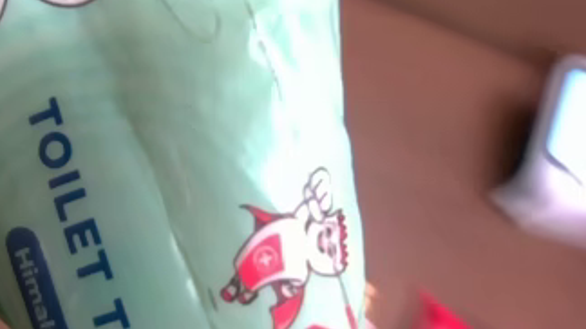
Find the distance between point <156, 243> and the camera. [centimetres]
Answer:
About 6.2 centimetres from the camera.
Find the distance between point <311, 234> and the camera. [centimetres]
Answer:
About 6.8 centimetres from the camera.
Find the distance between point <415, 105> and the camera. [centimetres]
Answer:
About 57.1 centimetres from the camera.
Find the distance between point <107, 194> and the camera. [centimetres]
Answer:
About 6.2 centimetres from the camera.
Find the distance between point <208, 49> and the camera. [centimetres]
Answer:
About 6.6 centimetres from the camera.
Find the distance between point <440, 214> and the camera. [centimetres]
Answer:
About 55.2 centimetres from the camera.
